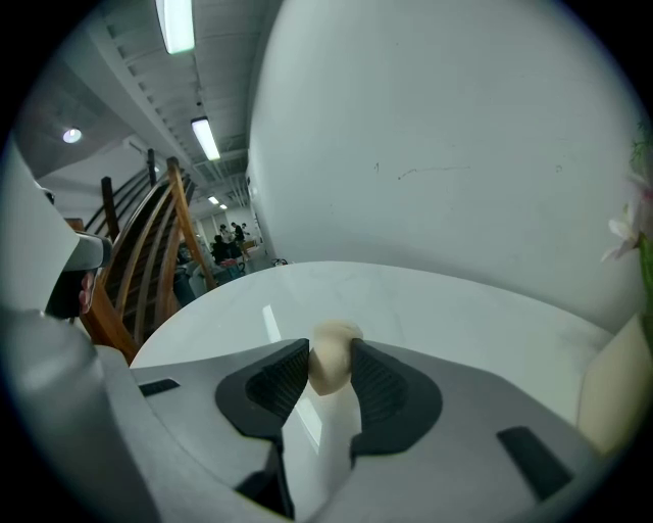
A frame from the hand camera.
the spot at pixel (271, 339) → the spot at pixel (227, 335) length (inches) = 3.9
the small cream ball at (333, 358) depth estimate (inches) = 4.2
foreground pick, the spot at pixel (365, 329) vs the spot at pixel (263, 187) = spot at pixel (365, 329)
